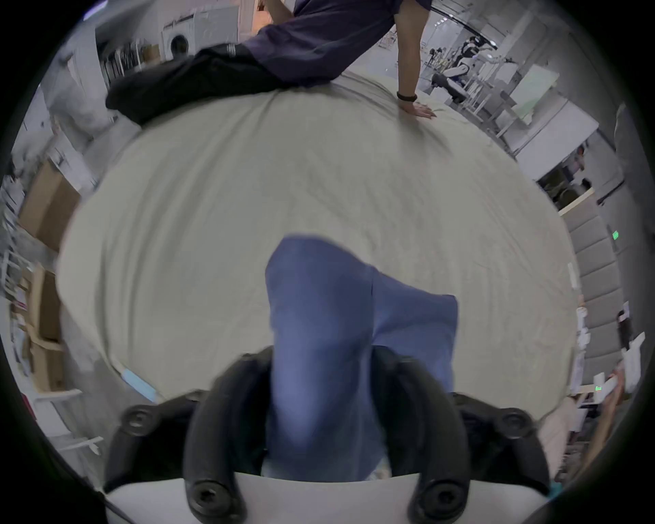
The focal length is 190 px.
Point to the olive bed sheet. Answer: (248,199)
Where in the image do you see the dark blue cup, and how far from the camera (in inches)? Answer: Not visible.
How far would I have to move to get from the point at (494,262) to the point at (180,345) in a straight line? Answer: Approximately 21.3 inches.
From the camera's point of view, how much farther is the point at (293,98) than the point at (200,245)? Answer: Approximately 6.2 inches.
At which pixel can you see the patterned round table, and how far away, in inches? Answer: Not visible.
